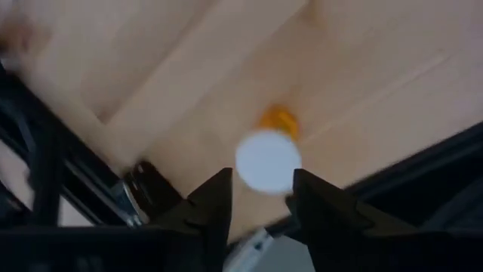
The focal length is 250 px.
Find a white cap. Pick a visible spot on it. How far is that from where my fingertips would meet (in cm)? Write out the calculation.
Where the fingertips would meet: at (266, 180), depth ~ 11.0 cm
White cap: at (268, 160), depth ~ 17.7 cm
Forward = object depth - fingertip depth = 17.7 - 11.0 = 6.7 cm
Right of the fingertips ~ 0.8 cm
Down from the fingertips ~ -0.3 cm
Total distance = sqrt(forward**2 + right**2 + down**2) = sqrt(6.7**2 + 0.8**2 + (-0.3)**2) = 6.8 cm
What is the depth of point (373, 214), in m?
0.065
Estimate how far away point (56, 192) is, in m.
0.239
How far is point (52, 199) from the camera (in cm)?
23.3
